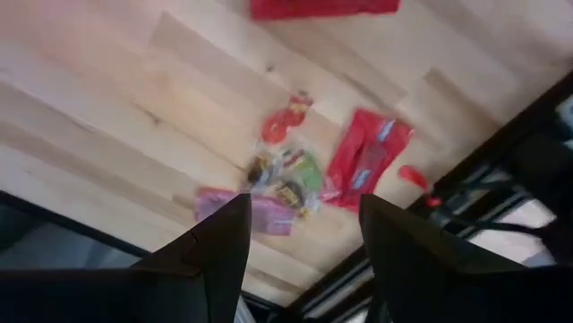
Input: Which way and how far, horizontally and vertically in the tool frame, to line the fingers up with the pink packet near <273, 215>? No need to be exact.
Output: The gripper should go 2 cm to the left and 12 cm down.
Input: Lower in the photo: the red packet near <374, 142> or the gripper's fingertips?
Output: The gripper's fingertips are lower in the photo.
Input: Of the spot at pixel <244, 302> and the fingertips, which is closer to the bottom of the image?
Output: The spot at pixel <244, 302> is nearer the bottom of the image than the fingertips.
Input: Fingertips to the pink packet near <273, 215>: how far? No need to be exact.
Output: The gap is 23 cm.
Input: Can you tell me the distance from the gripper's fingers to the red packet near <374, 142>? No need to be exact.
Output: Around 18 cm, I'd say.
